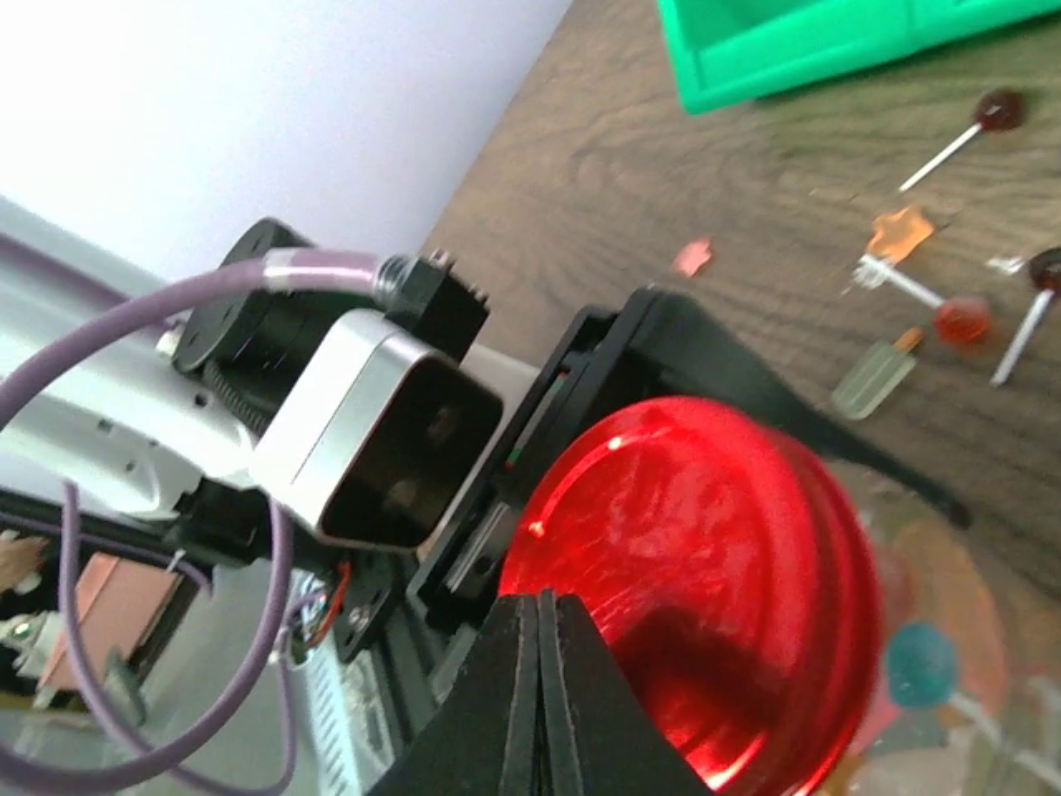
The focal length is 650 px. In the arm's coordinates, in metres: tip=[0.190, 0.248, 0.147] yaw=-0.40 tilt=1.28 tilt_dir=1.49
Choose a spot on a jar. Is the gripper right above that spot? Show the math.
Jar: pixel (808, 634)
Where the gripper would land: (929, 766)
Offset right in the picture: about 0.036 m (measured in the arm's xy plane; from this camera angle, the point appears left of the landing spot)
Offset up in the picture: about -0.009 m (measured in the arm's xy plane; from this camera angle, the point appears above the landing spot)
Picture right, in the arm's axes = (cos(yaw), sin(yaw)) = (cos(-0.40), sin(-0.40)) = (0.921, -0.389)
Picture up, in the arm's axes = (-sin(yaw), cos(yaw)) = (0.389, 0.921)
Move = offset right * picture right + offset up * picture up = 0.036 * (0.921, -0.389) + (-0.009) * (0.389, 0.921) = (0.030, -0.022) m
Goal = tip + move = (0.190, 0.248) + (0.030, -0.022) = (0.220, 0.226) m
Distance to move = sqrt(0.030^2 + (-0.022)^2) = 0.037 m
Lined up (within 0.02 m)? 0.037 >= 0.02, so no
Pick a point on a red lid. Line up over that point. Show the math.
Red lid: pixel (708, 543)
Where the gripper would land: (929, 766)
Offset right in the picture: about 0.026 m (measured in the arm's xy plane; from this camera angle, the point appears left of the landing spot)
Offset up in the picture: about 0.007 m
Picture right, in the arm's axes = (cos(yaw), sin(yaw)) = (cos(-0.40), sin(-0.40)) = (0.921, -0.389)
Picture up, in the arm's axes = (-sin(yaw), cos(yaw)) = (0.389, 0.921)
Move = offset right * picture right + offset up * picture up = 0.026 * (0.921, -0.389) + 0.007 * (0.389, 0.921) = (0.027, -0.004) m
Goal = tip + move = (0.190, 0.248) + (0.027, -0.004) = (0.217, 0.244) m
Distance to move = sqrt(0.027^2 + (-0.004)^2) = 0.027 m
Lined up already (within 0.02 m)? 0.027 >= 0.02, so no
